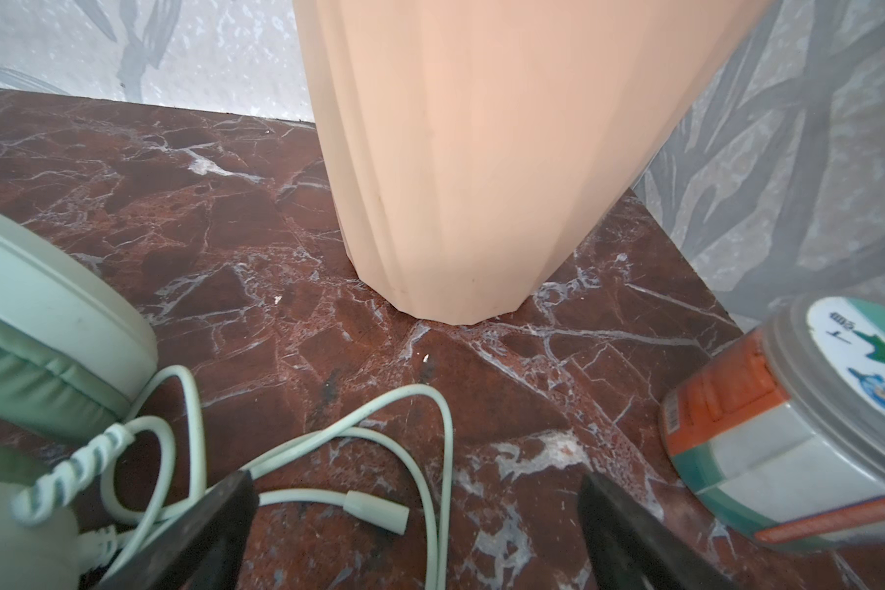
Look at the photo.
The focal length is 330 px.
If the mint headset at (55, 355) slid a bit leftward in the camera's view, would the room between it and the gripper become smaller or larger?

larger

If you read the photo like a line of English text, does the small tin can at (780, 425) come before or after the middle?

after

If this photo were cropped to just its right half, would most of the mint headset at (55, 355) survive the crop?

no

